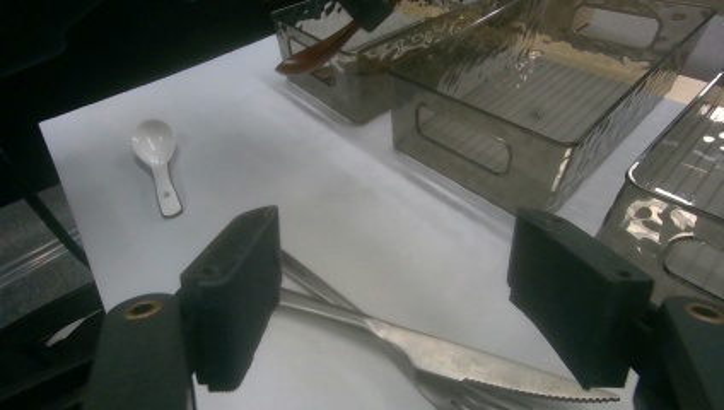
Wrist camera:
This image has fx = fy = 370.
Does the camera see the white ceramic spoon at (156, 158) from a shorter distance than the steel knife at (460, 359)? Nope.
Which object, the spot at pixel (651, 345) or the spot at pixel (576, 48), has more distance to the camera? spot at pixel (576, 48)
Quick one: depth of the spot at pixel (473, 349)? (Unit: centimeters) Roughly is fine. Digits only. 20
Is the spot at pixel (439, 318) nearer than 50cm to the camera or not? Yep.
